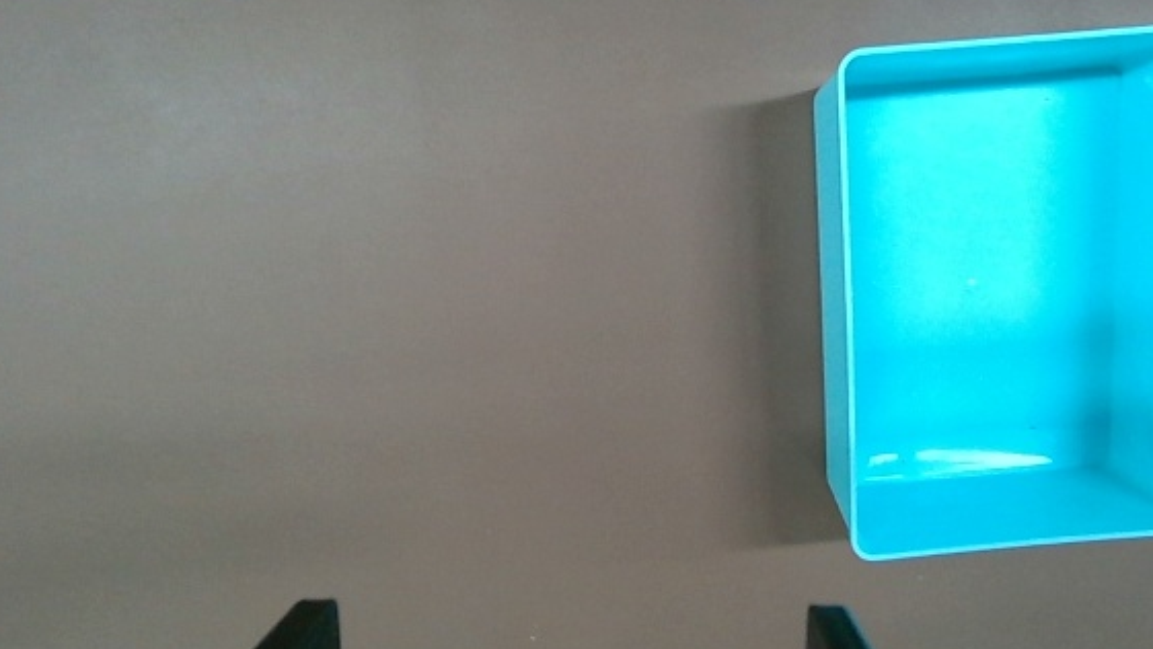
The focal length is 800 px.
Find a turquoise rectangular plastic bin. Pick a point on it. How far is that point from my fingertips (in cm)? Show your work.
Where the fingertips would meet: at (581, 623), depth ≈ 16.4 cm
Turquoise rectangular plastic bin: at (1028, 192), depth ≈ 57.9 cm
Ahead = object depth - fingertip depth = 57.9 - 16.4 = 41.5 cm
Right of the fingertips ≈ 30.0 cm
Down from the fingertips ≈ -16.4 cm
Distance = √(ahead² + right² + down²) = √(41.5² + 30.0² + (-16.4)²) = 53.8 cm
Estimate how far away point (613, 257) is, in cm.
58.4
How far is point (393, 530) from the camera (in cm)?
62.0
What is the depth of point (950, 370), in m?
0.604
